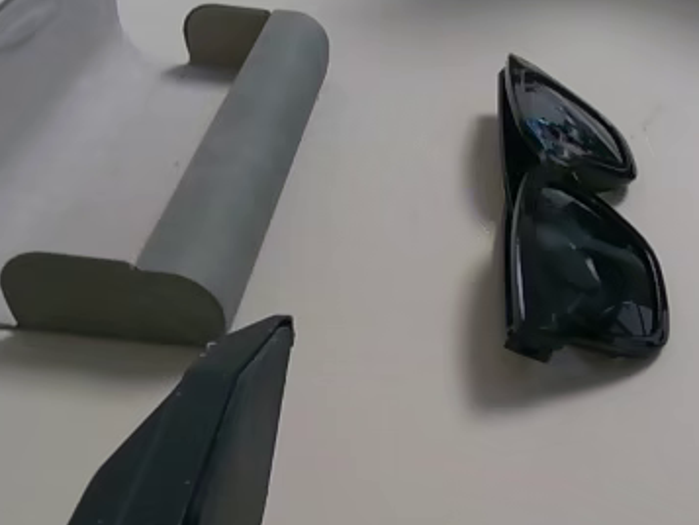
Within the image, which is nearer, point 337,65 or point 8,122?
point 8,122

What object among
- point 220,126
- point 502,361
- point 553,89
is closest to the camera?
point 502,361

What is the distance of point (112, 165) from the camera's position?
0.275 metres

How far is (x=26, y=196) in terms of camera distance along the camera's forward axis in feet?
0.857

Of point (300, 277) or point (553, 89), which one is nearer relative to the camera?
point (300, 277)

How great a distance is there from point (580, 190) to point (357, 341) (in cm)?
8.7

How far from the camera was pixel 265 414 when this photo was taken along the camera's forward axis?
11.2cm

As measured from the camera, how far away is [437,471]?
182 millimetres

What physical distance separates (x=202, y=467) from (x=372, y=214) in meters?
0.180

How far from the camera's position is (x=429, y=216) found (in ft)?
0.851

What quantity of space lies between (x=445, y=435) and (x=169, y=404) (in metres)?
0.107

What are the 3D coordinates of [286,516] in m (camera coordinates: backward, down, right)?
(-0.174, 0.058, -0.014)

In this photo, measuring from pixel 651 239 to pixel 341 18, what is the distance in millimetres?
196

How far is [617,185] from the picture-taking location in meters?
0.265

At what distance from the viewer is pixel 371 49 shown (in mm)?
353

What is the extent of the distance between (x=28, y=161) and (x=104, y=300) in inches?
3.34

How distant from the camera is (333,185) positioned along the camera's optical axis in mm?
273

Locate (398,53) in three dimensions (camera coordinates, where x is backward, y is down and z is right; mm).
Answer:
(-350, -92, 23)

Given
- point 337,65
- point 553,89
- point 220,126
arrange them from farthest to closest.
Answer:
1. point 337,65
2. point 553,89
3. point 220,126

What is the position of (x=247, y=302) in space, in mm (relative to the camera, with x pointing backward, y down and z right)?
(-228, 12, -29)

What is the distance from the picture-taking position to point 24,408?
0.650 feet

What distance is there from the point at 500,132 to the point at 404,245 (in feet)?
0.208

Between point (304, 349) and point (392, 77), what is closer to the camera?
point (304, 349)
